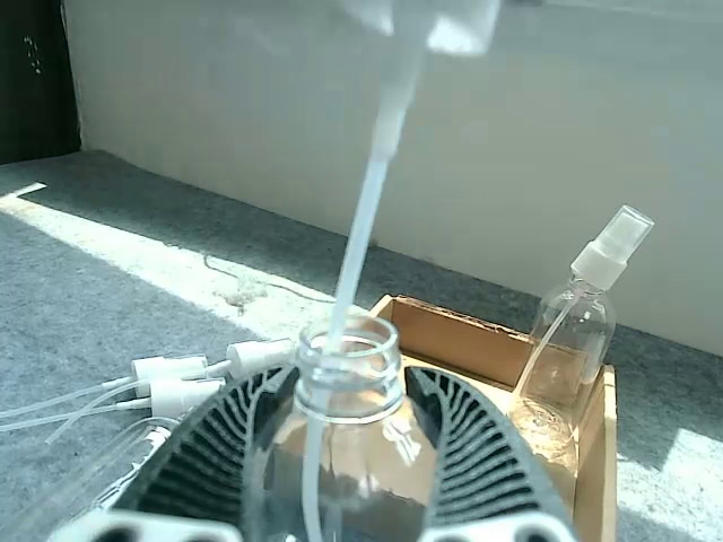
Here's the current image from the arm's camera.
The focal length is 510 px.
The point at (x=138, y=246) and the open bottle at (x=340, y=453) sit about 0.431m from each other.
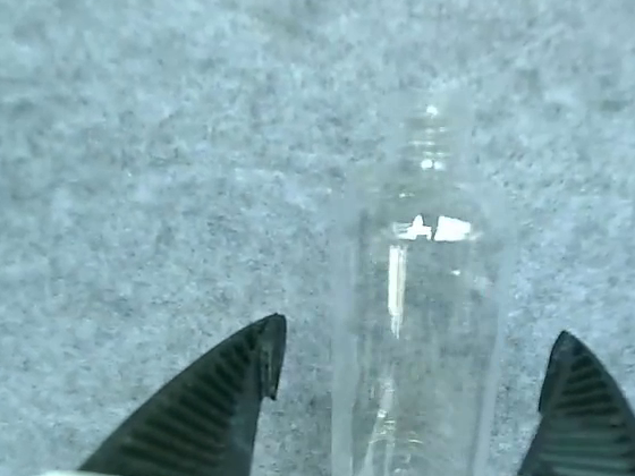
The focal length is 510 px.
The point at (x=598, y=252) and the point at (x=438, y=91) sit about 0.063m from each other.
